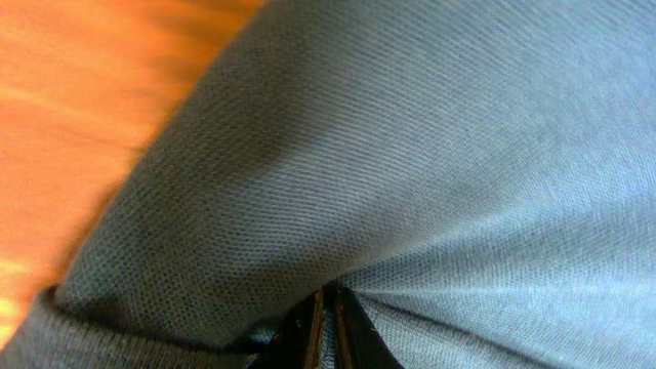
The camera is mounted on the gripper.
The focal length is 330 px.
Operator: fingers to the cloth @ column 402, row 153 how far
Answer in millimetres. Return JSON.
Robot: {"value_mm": 47}
